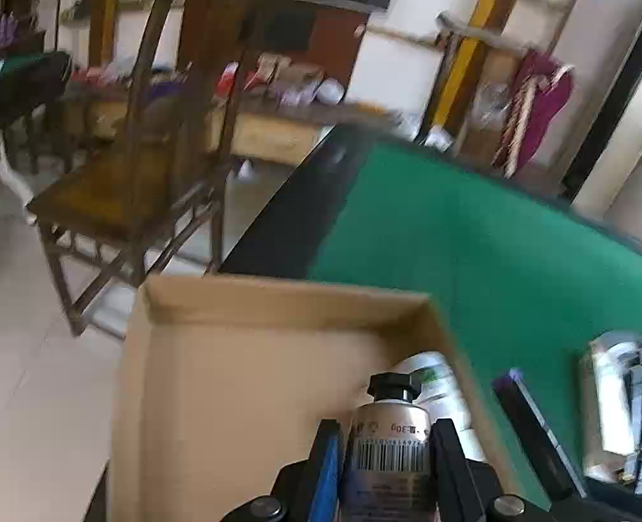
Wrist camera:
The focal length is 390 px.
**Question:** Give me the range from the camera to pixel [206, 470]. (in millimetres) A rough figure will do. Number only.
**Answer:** 183

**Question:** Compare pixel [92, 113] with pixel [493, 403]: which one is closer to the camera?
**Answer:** pixel [493, 403]

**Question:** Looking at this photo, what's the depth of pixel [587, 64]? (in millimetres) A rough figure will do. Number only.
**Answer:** 1626

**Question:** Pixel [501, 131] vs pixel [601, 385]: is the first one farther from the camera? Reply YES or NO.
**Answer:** YES

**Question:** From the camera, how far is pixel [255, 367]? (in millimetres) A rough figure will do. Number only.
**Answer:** 241

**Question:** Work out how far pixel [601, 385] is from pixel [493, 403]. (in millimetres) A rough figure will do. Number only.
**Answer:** 112

